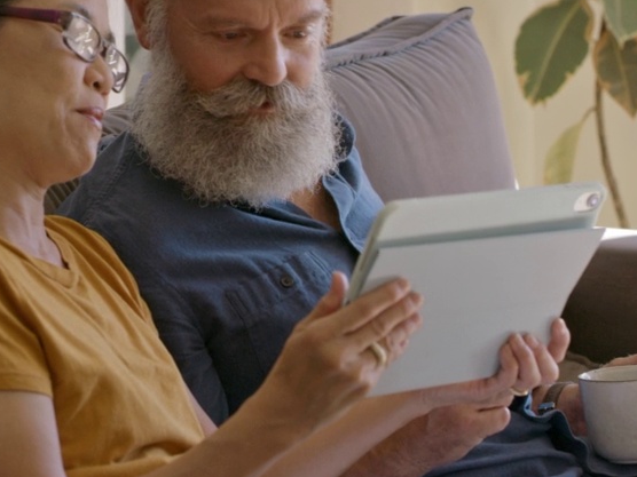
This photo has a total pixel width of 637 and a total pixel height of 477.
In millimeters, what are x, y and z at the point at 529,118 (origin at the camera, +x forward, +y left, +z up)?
(4322, -638, 364)

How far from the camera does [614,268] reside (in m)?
2.34

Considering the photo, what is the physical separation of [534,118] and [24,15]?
316 cm

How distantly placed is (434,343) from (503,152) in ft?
4.17

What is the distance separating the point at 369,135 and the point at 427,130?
0.55 ft

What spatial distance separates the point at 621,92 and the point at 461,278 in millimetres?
2626

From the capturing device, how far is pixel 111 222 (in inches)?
62.5

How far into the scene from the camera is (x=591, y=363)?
2.32 metres

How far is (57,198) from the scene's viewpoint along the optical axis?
165cm

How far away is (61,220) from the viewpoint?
152 cm

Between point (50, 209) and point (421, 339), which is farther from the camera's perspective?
point (50, 209)

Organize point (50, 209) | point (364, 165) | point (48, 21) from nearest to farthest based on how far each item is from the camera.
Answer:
point (48, 21), point (50, 209), point (364, 165)

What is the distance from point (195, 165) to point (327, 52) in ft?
2.39

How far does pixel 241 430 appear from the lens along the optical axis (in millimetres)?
1128

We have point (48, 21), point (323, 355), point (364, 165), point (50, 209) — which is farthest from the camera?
point (364, 165)

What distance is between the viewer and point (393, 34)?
98.6 inches

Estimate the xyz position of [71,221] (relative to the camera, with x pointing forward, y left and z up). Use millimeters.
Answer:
(1531, 266, 18)

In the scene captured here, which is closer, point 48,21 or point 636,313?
point 48,21

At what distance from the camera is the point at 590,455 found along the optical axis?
1701 millimetres

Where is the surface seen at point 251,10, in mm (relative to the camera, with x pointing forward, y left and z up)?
(1663, 78, 267)

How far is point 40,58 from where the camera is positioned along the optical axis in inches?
51.9

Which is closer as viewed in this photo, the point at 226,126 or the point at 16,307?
the point at 16,307
